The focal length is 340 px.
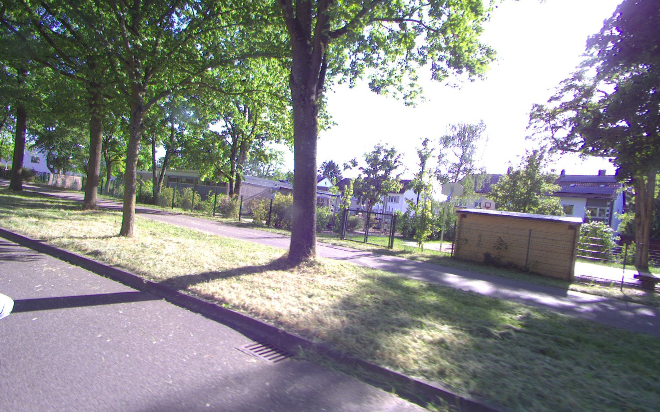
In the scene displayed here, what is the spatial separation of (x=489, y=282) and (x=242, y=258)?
253 inches

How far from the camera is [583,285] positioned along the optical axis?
10.6 m

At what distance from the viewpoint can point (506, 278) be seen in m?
10.2

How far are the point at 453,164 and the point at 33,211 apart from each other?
33468 millimetres

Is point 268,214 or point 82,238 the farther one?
point 268,214

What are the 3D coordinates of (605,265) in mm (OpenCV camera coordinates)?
(17884, 3139, 22122)

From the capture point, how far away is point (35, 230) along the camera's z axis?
8536 millimetres

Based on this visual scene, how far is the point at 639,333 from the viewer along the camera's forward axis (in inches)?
216

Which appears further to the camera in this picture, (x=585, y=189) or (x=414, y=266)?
(x=585, y=189)

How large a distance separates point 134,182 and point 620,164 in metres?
16.0

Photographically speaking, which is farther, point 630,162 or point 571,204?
point 571,204

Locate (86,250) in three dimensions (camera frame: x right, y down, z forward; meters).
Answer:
(-5.11, 0.71, 7.06)

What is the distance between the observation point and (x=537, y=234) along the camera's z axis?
12.1 m

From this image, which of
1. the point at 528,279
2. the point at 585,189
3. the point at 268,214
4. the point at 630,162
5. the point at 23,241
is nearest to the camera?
the point at 23,241

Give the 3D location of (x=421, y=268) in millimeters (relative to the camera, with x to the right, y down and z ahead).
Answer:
(2699, 1542, 10202)

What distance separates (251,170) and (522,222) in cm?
6507

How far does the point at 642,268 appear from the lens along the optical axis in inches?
899

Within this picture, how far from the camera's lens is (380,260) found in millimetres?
10771

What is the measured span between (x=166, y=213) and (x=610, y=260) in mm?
33216

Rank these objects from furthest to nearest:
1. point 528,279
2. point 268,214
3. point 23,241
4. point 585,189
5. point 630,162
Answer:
point 585,189
point 268,214
point 630,162
point 528,279
point 23,241

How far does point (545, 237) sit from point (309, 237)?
30.3 ft

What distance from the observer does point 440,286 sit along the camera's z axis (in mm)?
7280

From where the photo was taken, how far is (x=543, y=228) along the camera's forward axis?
12.0 meters
